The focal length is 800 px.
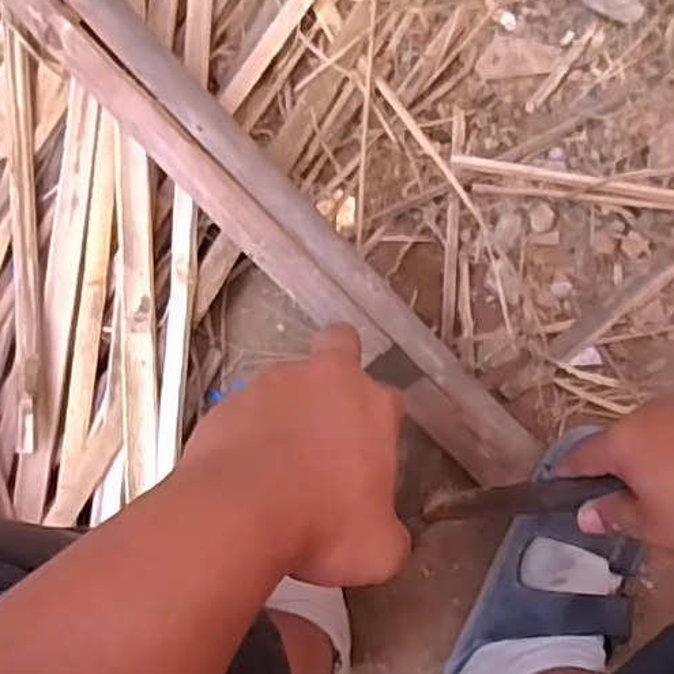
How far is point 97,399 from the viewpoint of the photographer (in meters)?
0.637

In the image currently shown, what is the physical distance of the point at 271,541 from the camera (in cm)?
28.4

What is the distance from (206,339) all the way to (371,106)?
0.228 m

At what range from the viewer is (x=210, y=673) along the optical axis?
259mm

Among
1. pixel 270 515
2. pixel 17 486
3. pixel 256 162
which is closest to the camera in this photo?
pixel 270 515

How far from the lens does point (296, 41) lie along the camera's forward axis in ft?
2.123

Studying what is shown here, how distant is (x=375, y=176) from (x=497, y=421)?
226mm

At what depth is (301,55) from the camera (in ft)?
2.152

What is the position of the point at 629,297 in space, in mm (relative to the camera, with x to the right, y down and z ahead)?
(234, -30, 652)

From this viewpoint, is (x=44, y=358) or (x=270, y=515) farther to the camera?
(x=44, y=358)

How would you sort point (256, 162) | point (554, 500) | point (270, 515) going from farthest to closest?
point (256, 162) → point (554, 500) → point (270, 515)

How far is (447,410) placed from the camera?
0.587 meters

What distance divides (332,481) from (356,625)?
1.247 ft

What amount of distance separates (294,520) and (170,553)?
51 millimetres

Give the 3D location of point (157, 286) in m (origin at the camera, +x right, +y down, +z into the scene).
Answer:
(-0.140, -0.037, 0.626)

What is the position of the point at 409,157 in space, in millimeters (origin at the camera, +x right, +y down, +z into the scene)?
(58, -144, 669)

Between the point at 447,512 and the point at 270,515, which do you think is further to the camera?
the point at 447,512

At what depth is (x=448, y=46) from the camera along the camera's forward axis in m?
0.651

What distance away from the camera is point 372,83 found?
2.117 feet

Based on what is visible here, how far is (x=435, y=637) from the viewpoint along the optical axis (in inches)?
25.27

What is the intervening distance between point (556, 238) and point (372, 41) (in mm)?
211

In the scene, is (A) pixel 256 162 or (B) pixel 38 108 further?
(B) pixel 38 108

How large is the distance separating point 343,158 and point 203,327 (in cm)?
18.0
